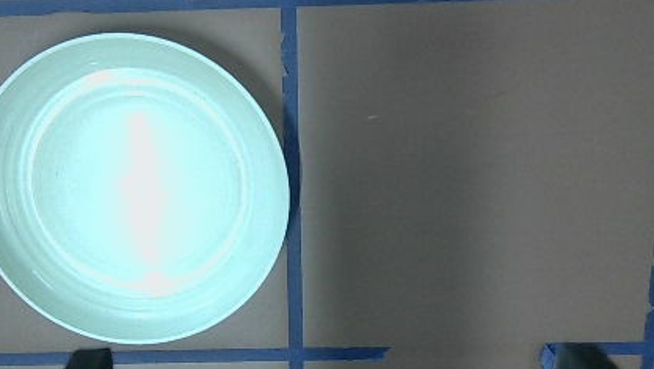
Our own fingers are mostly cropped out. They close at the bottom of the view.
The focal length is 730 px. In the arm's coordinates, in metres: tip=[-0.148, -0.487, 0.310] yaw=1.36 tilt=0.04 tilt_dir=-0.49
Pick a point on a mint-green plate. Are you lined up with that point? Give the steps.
Mint-green plate: at (130, 186)
Where the gripper would land: (315, 127)
Offset right in the image: about -0.119 m
Offset up in the image: about -0.035 m
Image right, in the arm's axes = (cos(yaw), sin(yaw)) = (cos(1.36), sin(1.36)) = (0.209, 0.978)
Image up, in the arm's axes = (-sin(yaw), cos(yaw)) = (-0.978, 0.209)
Move = offset right * image right + offset up * image up = -0.119 * (0.209, 0.978) + (-0.035) * (-0.978, 0.209) = (0.009, -0.124) m
New position = tip + move = (-0.148, -0.487) + (0.009, -0.124) = (-0.139, -0.611) m
Distance to move = sqrt(0.009^2 + (-0.124)^2) = 0.124 m
Lined up (within 0.02 m)? 0.124 >= 0.02, so no
